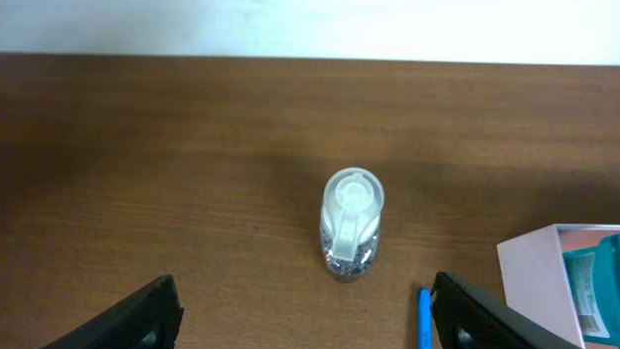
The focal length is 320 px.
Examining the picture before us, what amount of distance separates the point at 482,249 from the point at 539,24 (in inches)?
10.41

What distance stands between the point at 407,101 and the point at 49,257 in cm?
46.3

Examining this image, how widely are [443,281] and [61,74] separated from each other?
586 mm

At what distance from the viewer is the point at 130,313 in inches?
2.77

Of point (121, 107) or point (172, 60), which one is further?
point (172, 60)

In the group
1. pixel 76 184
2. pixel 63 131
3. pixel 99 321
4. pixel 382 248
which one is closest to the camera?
pixel 99 321

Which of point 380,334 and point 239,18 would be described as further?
point 239,18

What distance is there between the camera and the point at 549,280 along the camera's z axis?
0.24m

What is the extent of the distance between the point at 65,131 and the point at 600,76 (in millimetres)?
699

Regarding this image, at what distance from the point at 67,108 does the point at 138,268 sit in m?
0.27

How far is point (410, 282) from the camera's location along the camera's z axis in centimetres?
32.6

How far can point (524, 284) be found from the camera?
27.8 cm

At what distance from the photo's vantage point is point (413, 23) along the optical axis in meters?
0.38

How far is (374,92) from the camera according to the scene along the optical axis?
416 mm

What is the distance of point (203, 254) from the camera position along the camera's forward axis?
35.2 cm

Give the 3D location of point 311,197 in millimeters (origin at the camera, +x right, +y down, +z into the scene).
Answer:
(2, 26, 369)

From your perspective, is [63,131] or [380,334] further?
[63,131]

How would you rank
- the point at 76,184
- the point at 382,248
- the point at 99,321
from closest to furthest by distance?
the point at 99,321 < the point at 382,248 < the point at 76,184

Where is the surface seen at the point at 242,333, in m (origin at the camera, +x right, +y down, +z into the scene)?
(-0.067, 0.158, 0.318)

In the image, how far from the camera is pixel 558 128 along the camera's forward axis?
0.38 m

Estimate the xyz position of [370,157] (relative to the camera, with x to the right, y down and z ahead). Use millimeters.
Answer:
(71, -20, 382)

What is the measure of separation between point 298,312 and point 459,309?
26.8 cm

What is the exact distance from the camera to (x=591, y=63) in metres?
0.41
